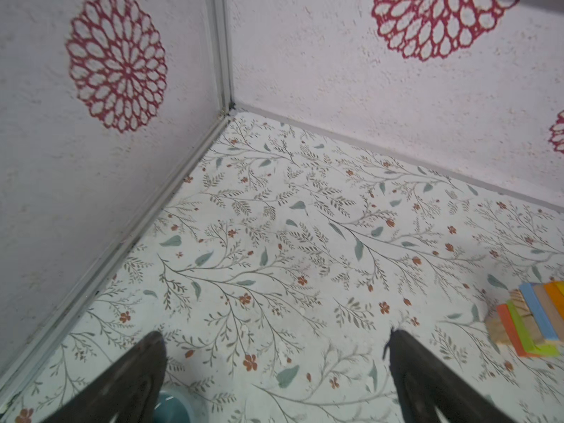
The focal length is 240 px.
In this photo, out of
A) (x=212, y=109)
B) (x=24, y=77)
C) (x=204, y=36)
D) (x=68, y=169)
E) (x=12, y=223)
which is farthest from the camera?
(x=212, y=109)

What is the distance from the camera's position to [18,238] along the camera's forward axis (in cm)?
29.1

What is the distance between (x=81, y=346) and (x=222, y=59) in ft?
1.846

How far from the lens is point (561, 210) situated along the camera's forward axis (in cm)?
49.6

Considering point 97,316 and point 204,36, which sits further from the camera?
point 204,36

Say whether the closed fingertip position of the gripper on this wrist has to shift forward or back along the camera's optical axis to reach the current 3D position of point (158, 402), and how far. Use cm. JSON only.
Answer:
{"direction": "forward", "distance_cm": 17.5}

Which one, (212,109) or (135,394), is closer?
(135,394)

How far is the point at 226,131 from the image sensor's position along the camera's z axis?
0.547 m

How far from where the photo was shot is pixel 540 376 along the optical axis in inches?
12.99

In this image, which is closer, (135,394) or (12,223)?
(135,394)

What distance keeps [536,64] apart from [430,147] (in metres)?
0.196

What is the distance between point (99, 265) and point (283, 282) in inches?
12.40

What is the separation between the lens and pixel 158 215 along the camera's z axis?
415mm

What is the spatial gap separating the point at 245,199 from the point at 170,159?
0.681ft

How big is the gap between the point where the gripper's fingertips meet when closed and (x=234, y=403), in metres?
0.260

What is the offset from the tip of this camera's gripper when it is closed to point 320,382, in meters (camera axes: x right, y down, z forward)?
(0.050, 0.153, 0.211)

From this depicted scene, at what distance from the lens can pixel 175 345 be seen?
0.314 meters

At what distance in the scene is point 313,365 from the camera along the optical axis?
1.033 ft

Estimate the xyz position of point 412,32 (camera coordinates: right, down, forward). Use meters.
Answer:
(0.227, -0.293, 0.413)

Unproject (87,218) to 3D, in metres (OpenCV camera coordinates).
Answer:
(-0.306, 0.010, 0.374)

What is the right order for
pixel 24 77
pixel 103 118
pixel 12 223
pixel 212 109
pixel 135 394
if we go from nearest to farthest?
pixel 135 394
pixel 24 77
pixel 12 223
pixel 103 118
pixel 212 109

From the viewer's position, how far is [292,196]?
0.461 metres

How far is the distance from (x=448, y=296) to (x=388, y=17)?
0.448m

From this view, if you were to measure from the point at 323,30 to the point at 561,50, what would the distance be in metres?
0.377

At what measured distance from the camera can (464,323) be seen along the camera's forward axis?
36.0 cm

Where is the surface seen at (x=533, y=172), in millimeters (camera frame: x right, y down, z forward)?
(538, -78, 510)

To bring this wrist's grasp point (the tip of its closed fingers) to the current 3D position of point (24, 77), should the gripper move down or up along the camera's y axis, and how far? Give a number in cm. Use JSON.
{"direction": "up", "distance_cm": 18.3}
